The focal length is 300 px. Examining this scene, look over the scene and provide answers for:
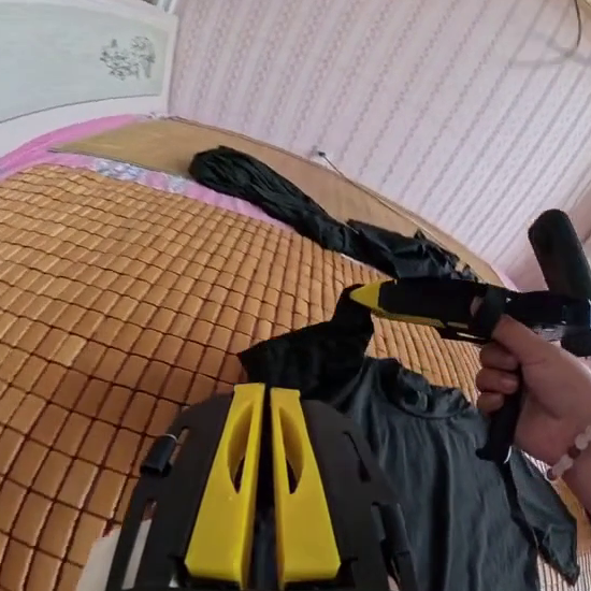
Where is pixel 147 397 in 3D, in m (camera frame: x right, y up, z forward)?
(-0.161, -0.103, 0.289)

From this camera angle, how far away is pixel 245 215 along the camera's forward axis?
0.770 metres

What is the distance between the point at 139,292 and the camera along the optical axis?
411 millimetres

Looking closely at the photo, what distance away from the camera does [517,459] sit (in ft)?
1.504

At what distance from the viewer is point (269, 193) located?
87.0cm

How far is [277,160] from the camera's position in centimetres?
144.7

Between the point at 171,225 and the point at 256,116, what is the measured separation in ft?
4.683

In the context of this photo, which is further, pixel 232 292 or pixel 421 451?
pixel 232 292

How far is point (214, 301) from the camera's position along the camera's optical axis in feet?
1.504

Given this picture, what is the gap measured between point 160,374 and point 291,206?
2.160 feet

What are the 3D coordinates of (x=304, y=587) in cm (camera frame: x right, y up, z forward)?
(0.3, -6.2, 4.4)

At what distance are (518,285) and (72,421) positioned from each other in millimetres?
2878

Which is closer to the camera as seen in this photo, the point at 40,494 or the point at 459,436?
the point at 40,494

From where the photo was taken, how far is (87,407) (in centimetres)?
25.0

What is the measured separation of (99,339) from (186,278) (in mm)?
182

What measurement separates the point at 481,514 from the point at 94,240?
79.9 cm

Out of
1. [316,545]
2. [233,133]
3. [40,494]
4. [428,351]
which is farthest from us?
[233,133]

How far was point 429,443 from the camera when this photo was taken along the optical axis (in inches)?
16.06

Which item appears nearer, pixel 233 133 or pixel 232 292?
pixel 232 292

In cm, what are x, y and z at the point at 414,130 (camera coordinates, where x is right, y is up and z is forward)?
(71.3, 103.9, 169.6)

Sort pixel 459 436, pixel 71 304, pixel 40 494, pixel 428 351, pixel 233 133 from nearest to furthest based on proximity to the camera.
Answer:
pixel 40 494
pixel 71 304
pixel 459 436
pixel 428 351
pixel 233 133

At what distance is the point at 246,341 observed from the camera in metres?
0.417

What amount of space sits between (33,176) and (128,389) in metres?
0.706
